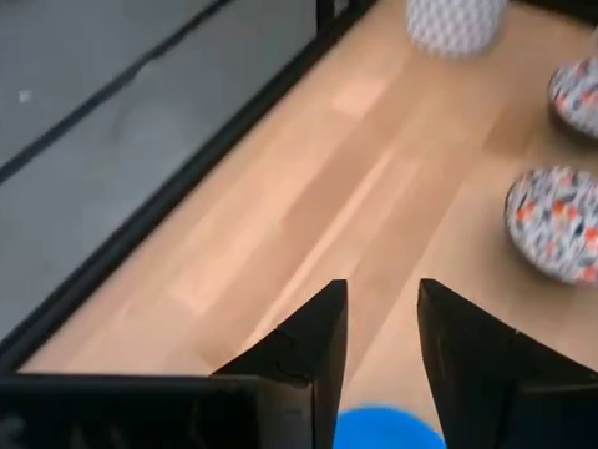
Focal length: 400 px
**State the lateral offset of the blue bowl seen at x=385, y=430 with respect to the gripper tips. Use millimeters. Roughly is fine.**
20 millimetres to the right.

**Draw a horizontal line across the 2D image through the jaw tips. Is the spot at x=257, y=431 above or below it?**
Below.

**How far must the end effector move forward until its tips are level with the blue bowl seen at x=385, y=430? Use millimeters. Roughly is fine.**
Approx. 133 millimetres.

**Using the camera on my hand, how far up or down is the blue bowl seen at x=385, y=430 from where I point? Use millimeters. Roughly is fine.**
187 millimetres down.

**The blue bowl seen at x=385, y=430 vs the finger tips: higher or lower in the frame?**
Lower.

